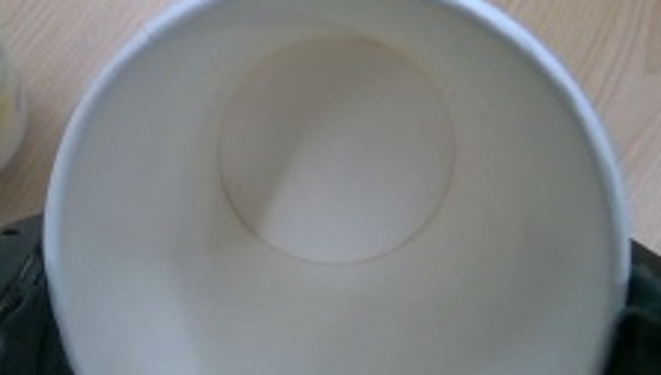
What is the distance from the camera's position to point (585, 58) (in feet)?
0.800

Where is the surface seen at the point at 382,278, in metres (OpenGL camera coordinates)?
(0.010, -0.018, -0.130)

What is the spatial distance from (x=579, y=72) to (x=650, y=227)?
58mm

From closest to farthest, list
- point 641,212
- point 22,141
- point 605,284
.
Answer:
point 605,284, point 22,141, point 641,212

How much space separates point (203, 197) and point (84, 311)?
0.044 m

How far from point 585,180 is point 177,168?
0.201 feet

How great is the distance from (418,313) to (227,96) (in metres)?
0.051

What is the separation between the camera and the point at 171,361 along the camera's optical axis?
0.303ft

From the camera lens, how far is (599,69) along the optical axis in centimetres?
24.4

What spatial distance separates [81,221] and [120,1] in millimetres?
153

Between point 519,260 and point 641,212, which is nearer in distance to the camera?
point 519,260

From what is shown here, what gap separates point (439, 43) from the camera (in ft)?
0.307

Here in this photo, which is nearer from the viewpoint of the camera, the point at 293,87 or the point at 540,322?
the point at 540,322

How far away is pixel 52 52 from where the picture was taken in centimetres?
20.5

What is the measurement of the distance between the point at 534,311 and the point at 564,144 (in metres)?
0.024

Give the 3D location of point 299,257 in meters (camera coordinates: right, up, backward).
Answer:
(-0.007, -0.015, -0.137)

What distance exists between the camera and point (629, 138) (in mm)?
240

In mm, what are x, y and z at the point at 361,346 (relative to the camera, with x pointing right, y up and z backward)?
(5, -27, -109)

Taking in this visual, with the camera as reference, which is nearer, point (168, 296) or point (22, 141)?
point (168, 296)

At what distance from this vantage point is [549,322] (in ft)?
0.300

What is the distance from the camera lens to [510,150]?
3.98 inches

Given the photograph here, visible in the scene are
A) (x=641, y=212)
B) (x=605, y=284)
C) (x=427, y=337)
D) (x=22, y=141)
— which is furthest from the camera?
(x=641, y=212)

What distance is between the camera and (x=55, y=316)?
0.080 m
